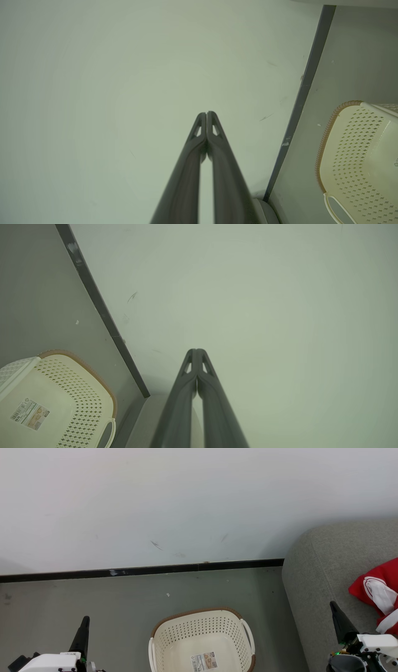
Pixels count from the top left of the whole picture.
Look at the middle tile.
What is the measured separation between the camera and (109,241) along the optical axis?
46.5 centimetres

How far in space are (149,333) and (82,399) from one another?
0.311 meters

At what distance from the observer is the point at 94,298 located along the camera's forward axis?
567 millimetres

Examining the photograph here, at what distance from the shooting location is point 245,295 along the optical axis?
0.507 m

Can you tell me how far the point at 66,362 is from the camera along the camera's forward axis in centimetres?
34.9

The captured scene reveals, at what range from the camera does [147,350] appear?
0.682 metres

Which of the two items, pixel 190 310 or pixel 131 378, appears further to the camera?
pixel 131 378

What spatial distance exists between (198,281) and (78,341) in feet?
1.486

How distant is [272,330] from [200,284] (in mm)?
311

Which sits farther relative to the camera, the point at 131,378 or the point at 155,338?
the point at 131,378

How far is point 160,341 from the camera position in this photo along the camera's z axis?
0.647m

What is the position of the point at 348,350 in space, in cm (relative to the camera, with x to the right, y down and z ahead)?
(56.4, 7.0, 55.1)

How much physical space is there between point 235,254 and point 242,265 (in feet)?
0.129

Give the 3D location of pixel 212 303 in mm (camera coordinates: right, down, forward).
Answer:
(44, -98, 537)

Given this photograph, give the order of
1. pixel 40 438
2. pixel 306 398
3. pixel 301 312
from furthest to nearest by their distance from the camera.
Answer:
pixel 306 398
pixel 301 312
pixel 40 438

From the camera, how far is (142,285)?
529 millimetres

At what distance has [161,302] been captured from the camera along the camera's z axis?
0.556 m

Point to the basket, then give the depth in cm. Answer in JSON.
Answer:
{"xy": [52, 401], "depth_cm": 39.5}
